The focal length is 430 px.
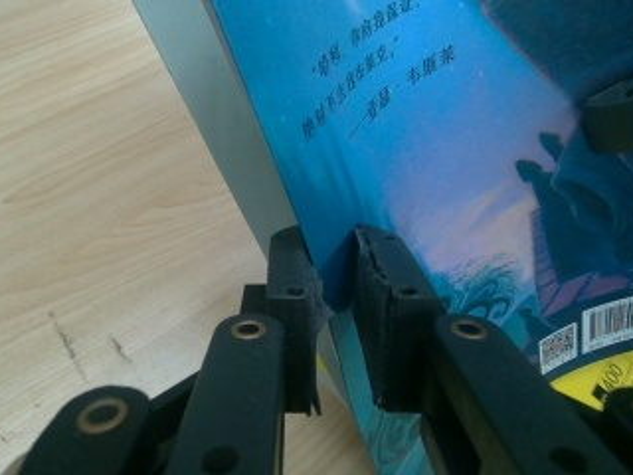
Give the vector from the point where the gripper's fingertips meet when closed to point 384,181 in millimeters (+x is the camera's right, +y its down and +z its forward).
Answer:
(15, -21, -7)

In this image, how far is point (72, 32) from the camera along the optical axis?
0.317 m

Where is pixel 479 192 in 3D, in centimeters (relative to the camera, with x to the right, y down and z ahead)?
(5.1, -1.4, 13.8)

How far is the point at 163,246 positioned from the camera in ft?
0.825

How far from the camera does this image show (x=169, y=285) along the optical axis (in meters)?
0.241

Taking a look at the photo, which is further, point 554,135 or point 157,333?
point 157,333

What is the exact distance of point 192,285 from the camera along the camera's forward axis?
24.4 centimetres

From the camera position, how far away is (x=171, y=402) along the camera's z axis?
0.211 ft

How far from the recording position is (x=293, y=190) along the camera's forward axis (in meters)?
0.091

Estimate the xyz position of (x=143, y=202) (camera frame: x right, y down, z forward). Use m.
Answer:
(-0.109, -0.022, 0.262)

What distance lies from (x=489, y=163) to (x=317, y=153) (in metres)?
0.068

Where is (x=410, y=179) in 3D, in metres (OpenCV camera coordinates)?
(0.024, -0.015, 0.114)

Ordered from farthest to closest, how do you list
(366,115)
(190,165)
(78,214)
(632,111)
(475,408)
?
1. (190,165)
2. (78,214)
3. (632,111)
4. (366,115)
5. (475,408)

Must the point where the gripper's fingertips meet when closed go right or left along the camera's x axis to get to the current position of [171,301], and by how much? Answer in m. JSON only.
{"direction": "left", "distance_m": 0.084}

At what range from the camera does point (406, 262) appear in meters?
0.087

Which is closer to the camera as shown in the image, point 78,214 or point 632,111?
point 632,111

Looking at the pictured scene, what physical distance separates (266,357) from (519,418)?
34 millimetres

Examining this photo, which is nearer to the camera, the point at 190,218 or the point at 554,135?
the point at 554,135

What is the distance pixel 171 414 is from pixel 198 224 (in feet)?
0.681

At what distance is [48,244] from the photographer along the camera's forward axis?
9.39 inches

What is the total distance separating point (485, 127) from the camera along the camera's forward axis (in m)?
0.126

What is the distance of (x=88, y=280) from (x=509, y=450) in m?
0.238

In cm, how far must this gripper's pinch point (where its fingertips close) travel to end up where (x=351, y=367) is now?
2.8

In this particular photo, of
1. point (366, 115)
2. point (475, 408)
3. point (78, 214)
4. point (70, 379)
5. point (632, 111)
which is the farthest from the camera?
point (78, 214)

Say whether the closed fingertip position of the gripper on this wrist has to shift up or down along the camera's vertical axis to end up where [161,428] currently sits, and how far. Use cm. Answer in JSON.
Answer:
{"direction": "down", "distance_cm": 2.1}

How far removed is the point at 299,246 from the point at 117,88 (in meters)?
0.269

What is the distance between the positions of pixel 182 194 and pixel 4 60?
0.568 ft
